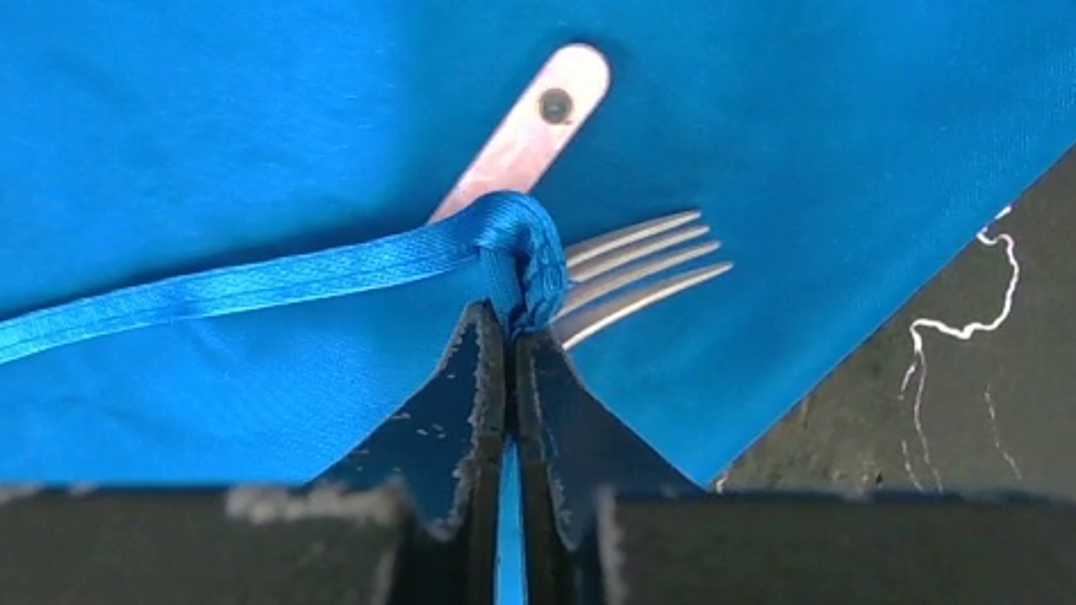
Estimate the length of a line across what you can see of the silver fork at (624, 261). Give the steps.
Physical size ≈ 1.5 cm
Edge pixels: (611, 233), (646, 305)
Size in the image = √((646 − 611)² + (305 − 233)²) = 80 px
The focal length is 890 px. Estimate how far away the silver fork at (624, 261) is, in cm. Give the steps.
Distance from the camera = focal length × physical size ÷ size in the image = 890 × 1.5 ÷ 80 = 16.7 cm
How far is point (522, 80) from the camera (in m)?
0.167
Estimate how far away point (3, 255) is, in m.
0.188
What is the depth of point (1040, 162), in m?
0.156
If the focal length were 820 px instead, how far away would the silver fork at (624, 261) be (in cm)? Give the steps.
Distance from the camera = focal length × physical size ÷ size in the image = 820 × 1.5 ÷ 80 = 15.4 cm
